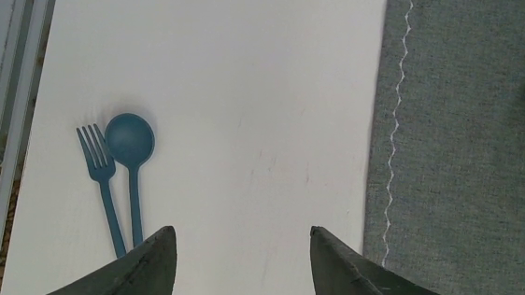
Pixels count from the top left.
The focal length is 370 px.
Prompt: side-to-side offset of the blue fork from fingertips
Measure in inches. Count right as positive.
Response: -5.0

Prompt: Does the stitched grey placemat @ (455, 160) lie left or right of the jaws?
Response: right

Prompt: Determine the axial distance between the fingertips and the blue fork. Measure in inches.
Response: 5.6

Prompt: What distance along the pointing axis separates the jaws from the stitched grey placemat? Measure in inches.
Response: 6.1

